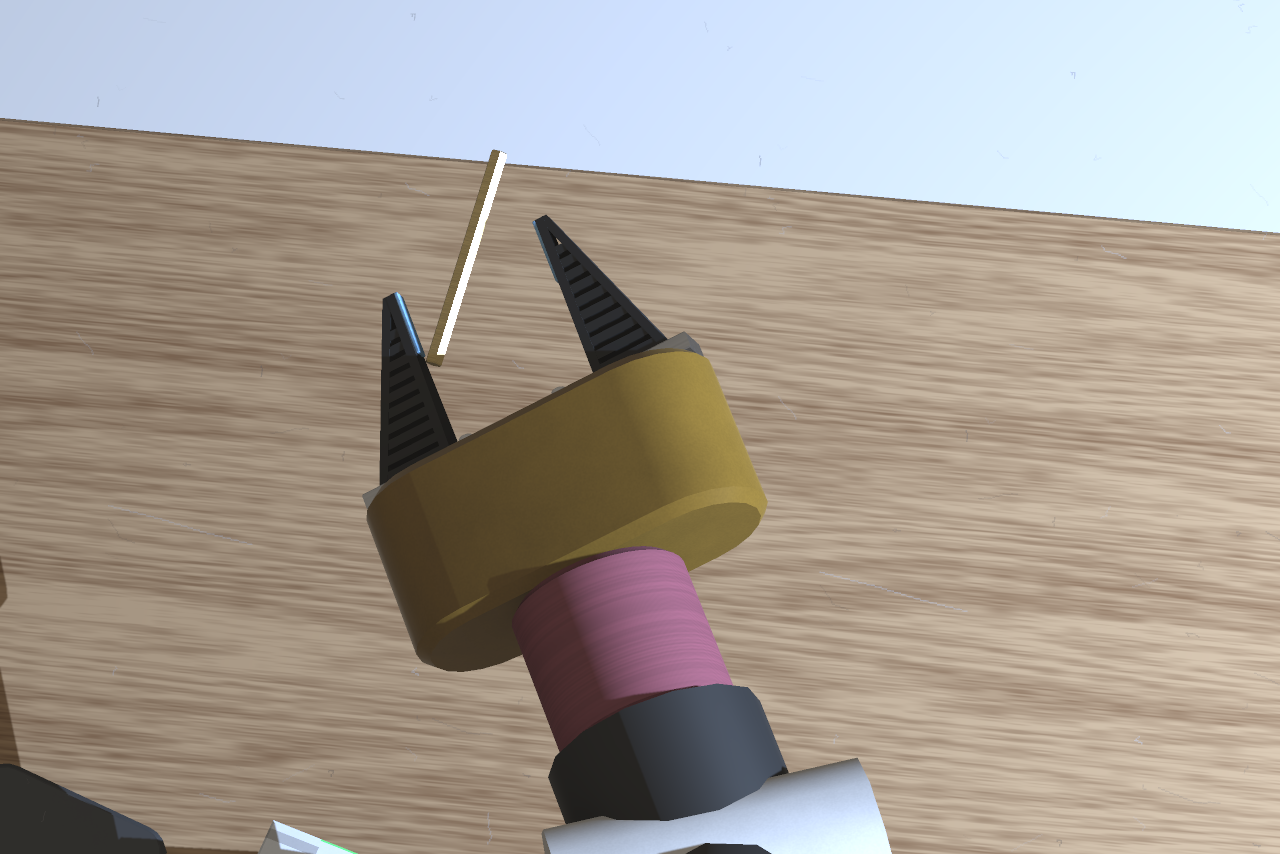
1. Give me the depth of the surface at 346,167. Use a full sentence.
The distance from the camera to the surface at 346,167 is 5.9 feet.
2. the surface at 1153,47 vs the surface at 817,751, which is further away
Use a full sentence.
Of the surface at 1153,47 and the surface at 817,751, the one with the larger depth is the surface at 1153,47.
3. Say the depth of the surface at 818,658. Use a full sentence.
The z-distance from the camera to the surface at 818,658 is 5.7 feet.
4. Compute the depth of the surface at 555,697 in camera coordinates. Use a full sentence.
In camera coordinates, the surface at 555,697 has a depth of 5.1 feet.
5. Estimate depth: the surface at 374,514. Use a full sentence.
The camera is separated from the surface at 374,514 by 5.2 feet.
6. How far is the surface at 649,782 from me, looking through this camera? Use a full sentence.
The distance between the lens and the surface at 649,782 is 5.0 feet.
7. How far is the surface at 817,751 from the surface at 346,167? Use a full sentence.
The segment joining the surface at 817,751 and the surface at 346,167 has a length of 0.9 feet.
